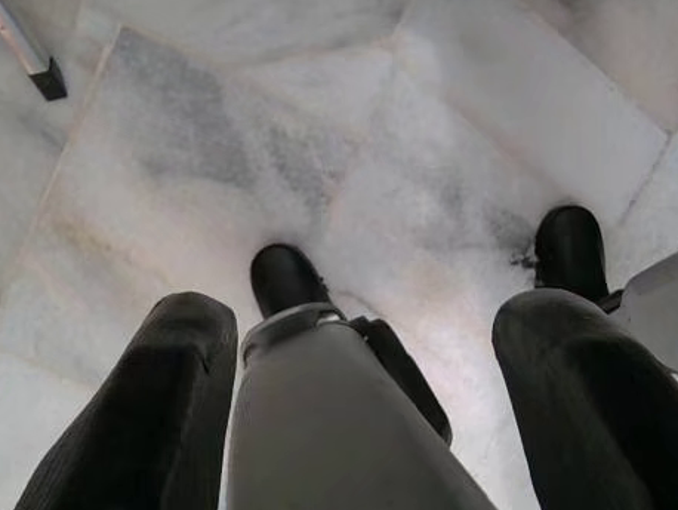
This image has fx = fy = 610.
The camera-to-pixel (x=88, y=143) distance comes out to 611 millimetres.
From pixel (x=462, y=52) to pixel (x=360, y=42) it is 105 millimetres.
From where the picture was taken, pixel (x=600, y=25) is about 630 millimetres away.
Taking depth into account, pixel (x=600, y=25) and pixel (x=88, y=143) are 539 millimetres apart.
